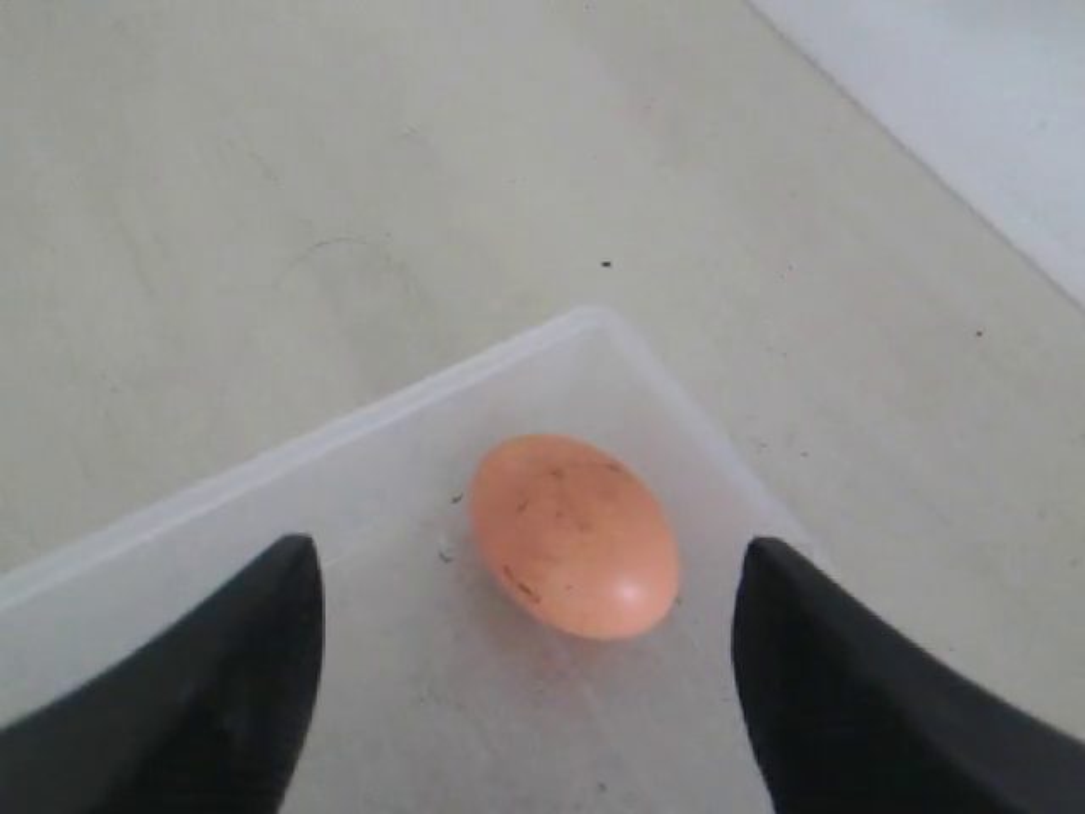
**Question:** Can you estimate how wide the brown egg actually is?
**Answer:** Probably around 56 millimetres.

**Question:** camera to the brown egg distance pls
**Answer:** Depth: 195 millimetres.

